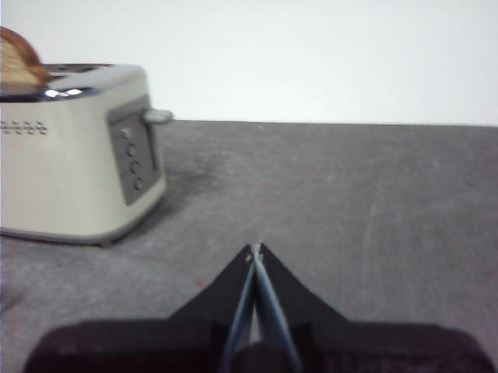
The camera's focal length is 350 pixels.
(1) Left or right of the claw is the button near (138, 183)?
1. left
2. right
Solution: 1
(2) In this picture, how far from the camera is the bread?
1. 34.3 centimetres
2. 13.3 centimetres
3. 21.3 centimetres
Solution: 1
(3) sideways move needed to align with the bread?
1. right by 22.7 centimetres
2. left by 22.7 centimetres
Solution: 2
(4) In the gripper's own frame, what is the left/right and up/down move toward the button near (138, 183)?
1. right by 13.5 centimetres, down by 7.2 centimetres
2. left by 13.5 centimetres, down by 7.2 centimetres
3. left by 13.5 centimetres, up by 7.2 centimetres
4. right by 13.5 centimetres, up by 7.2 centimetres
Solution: 2
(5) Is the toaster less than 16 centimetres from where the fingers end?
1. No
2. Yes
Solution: 1
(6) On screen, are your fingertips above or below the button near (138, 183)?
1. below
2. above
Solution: 1
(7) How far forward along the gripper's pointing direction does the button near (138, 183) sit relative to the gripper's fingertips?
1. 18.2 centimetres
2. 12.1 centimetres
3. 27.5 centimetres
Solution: 3
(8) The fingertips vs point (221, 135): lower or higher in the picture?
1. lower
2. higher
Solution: 1
